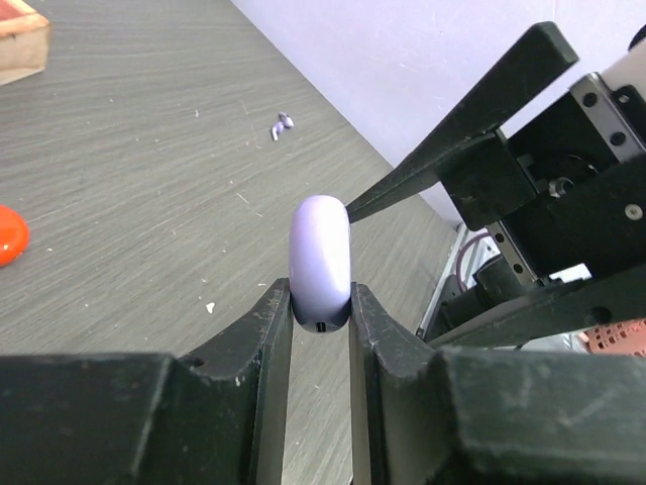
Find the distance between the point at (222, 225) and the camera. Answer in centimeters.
Depth: 41.5 cm.
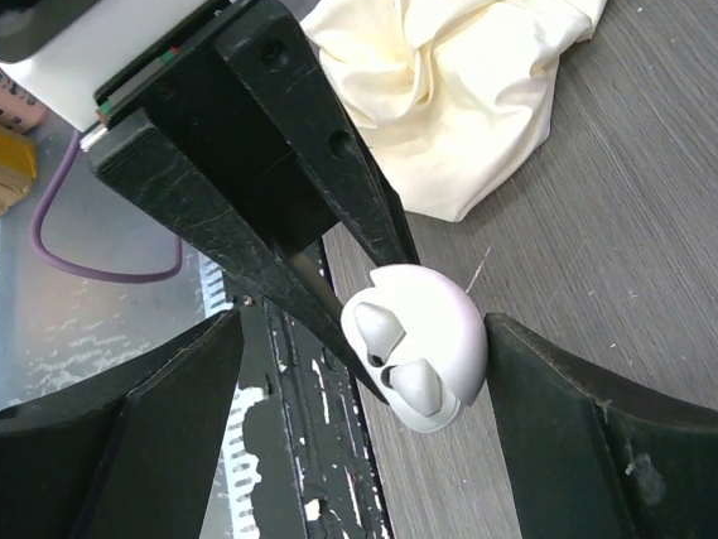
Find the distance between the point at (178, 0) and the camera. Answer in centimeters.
Depth: 13.9 cm.
